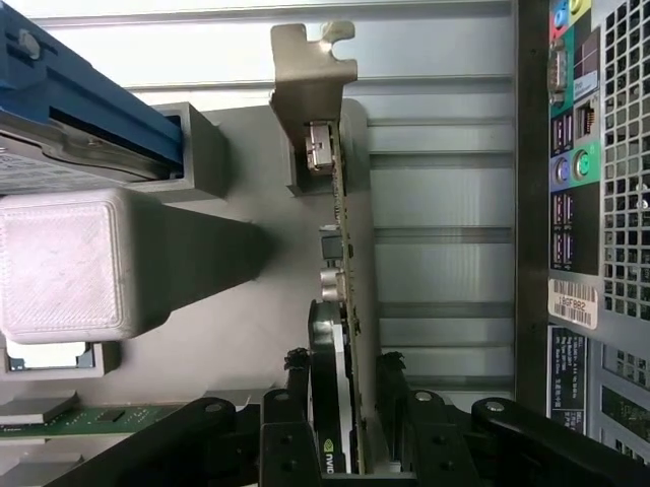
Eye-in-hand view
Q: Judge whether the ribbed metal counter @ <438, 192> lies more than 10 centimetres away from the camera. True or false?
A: true
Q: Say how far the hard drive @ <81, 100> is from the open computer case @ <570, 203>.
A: 18.8 centimetres
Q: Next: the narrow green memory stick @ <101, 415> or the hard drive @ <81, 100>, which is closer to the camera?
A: the hard drive
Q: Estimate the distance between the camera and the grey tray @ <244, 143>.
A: 21.3 centimetres
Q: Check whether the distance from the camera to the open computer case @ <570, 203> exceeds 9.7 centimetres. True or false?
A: true
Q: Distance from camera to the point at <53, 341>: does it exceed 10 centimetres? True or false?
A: false
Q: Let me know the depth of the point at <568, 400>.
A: 19.3 centimetres
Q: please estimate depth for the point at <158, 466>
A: 8.3 centimetres
